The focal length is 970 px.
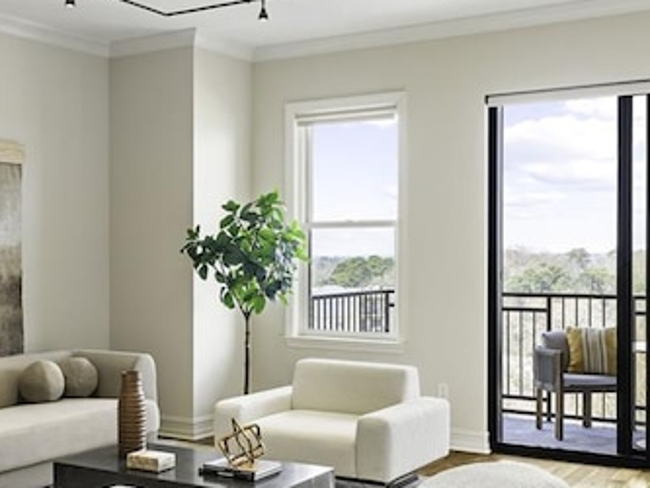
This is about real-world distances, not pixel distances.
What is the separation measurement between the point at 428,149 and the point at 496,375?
159cm

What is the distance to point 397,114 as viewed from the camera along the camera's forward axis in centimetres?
686

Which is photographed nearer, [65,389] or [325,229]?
[65,389]

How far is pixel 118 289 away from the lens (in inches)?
279

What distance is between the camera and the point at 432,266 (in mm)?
6687

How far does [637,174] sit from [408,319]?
1.73 m

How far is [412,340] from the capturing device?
22.1 feet

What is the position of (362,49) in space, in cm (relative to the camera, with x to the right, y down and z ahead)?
(25, -137, 697)

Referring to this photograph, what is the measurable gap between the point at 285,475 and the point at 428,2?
3.30m

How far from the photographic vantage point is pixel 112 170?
23.4 ft

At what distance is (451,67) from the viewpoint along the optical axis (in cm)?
666

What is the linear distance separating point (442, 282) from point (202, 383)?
5.97ft

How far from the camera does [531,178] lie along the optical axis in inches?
257

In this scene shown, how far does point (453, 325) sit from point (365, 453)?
6.23 feet

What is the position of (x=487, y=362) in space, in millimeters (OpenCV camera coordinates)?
(1063, 784, 6500)

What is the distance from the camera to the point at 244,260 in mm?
6432

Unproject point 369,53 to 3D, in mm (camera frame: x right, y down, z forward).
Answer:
(306, -1334, 6950)

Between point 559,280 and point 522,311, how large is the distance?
332 millimetres

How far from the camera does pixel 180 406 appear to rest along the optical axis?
6.79m

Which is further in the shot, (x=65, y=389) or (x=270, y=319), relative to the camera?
(x=270, y=319)
